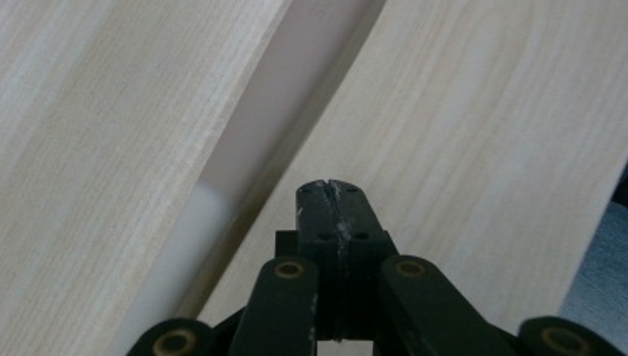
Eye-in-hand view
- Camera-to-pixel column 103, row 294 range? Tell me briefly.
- 12.3 cm from the camera.
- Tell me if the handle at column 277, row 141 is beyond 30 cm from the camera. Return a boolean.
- false
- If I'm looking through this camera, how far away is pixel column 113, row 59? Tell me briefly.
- Maybe 13.1 cm.
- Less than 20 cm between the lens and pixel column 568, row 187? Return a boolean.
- true
